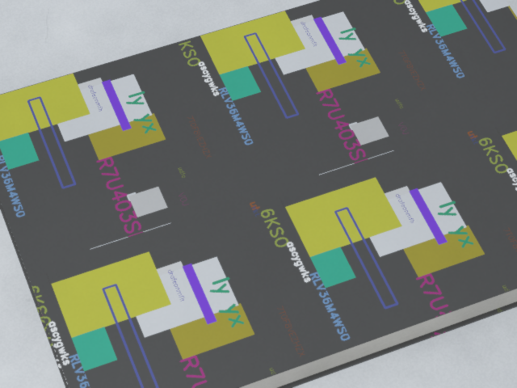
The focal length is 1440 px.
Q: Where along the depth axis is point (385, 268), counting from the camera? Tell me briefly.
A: The z-distance from the camera to point (385, 268) is 494 millimeters.
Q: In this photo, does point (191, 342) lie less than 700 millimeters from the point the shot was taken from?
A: Yes
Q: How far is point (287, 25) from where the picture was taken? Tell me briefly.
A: Point (287, 25) appears at a camera distance of 554 millimeters.
